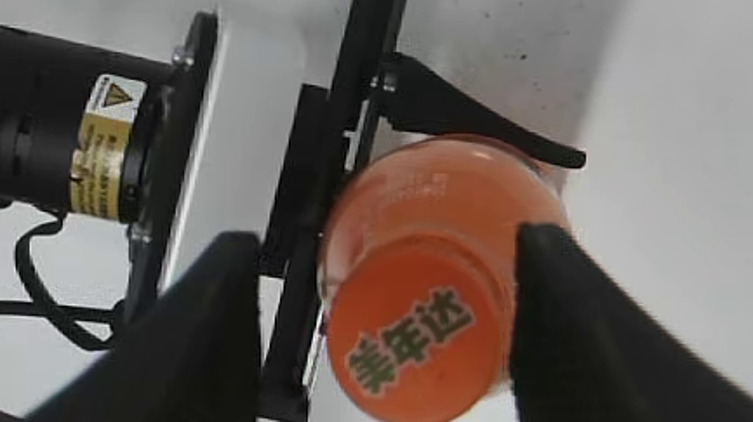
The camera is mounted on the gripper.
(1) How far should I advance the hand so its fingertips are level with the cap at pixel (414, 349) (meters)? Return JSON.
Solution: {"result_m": 0.006}
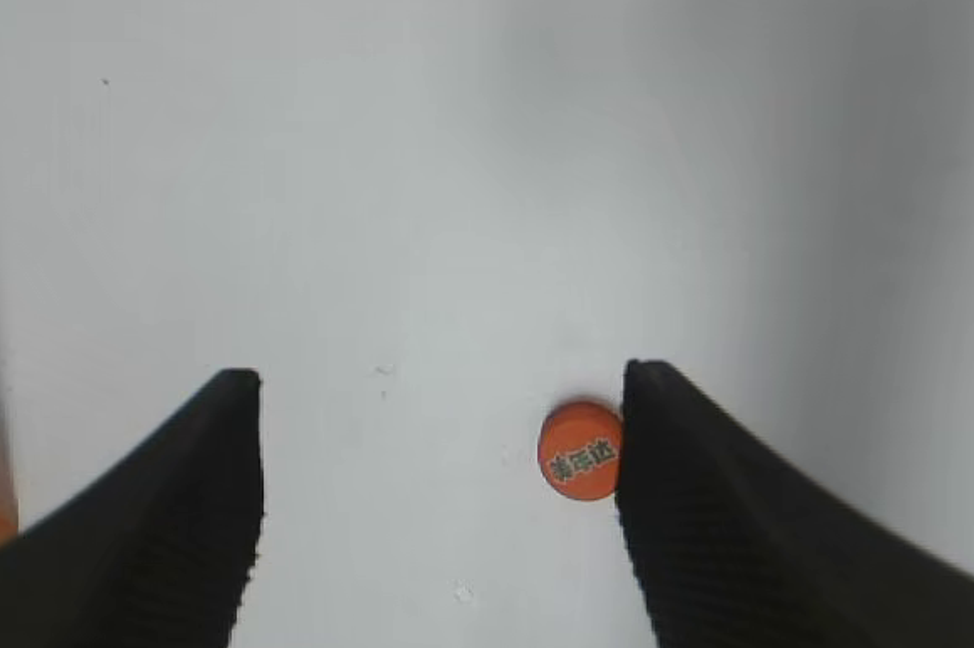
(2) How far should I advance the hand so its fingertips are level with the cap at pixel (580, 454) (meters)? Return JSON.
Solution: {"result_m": 0.119}
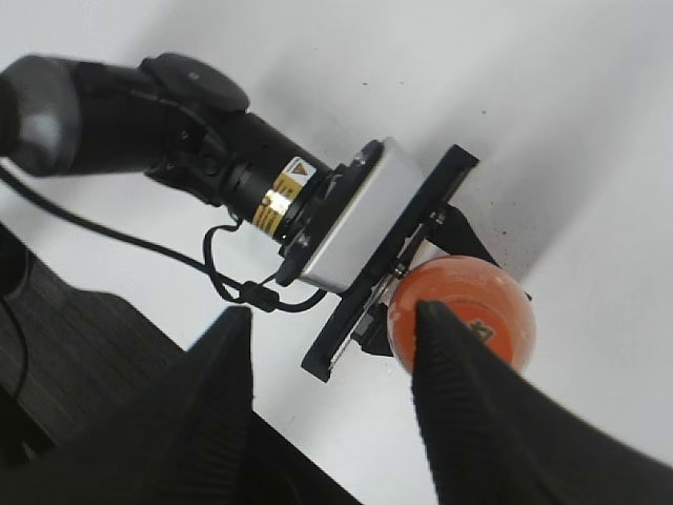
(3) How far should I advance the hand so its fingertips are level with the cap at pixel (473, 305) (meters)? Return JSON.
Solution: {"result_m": 0.037}
